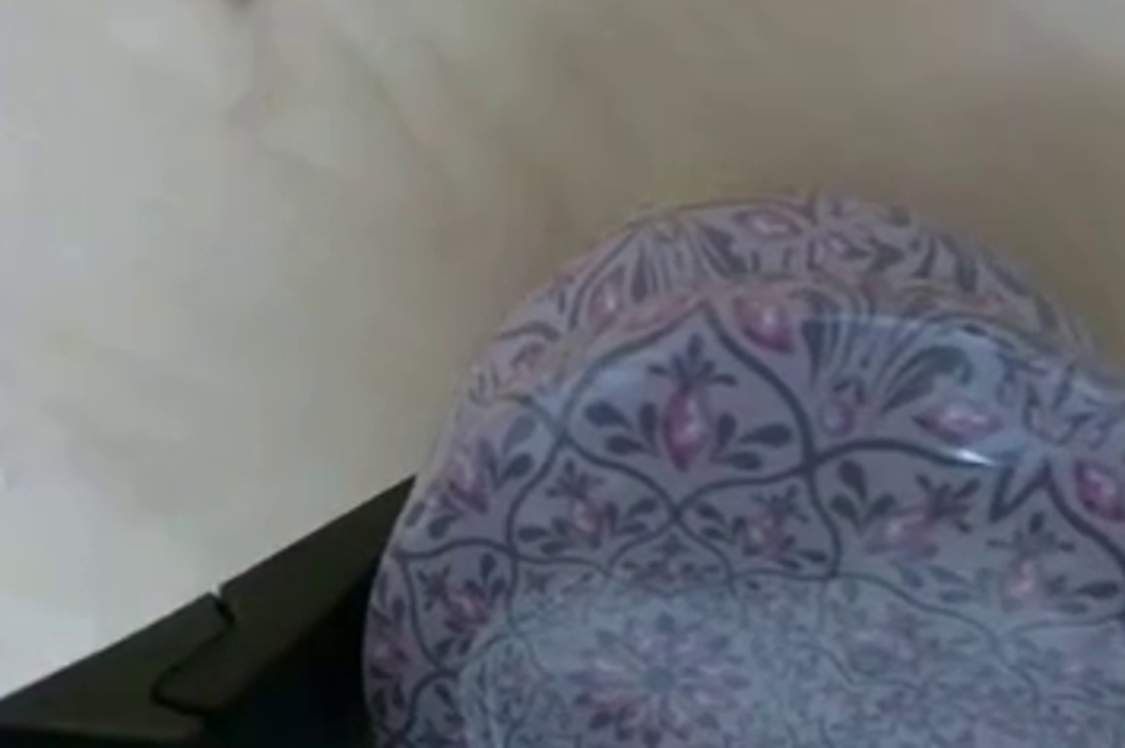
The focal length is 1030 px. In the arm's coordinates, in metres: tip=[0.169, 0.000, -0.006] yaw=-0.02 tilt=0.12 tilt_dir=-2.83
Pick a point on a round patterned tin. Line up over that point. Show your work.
Round patterned tin: pixel (812, 543)
Going straight down, the gripper lands at: (763, 504)
Gap right in the image ≈ 0.004 m
Gap up in the image ≈ 0.022 m, ignoring height (the point only appears below the landing spot because of the viewpoint)
Image right, in the arm's axes = (cos(yaw), sin(yaw)) = (cos(-0.02), sin(-0.02)) = (1.000, -0.020)
Image up, in the arm's axes = (-sin(yaw), cos(yaw)) = (0.020, 1.000)
Move = gap right × image right + gap up × image up = 0.004 × (1.000, -0.020) + 0.022 × (0.020, 1.000) = (0.004, 0.022) m
Goal = tip + move = (0.169, 0.000) + (0.004, 0.022) = (0.173, 0.022) m
Length of the move = √(0.004² + 0.022²) = 0.022 m
Lined up before the move (within 0.02 m)? 0.022 ≥ 0.02, so no
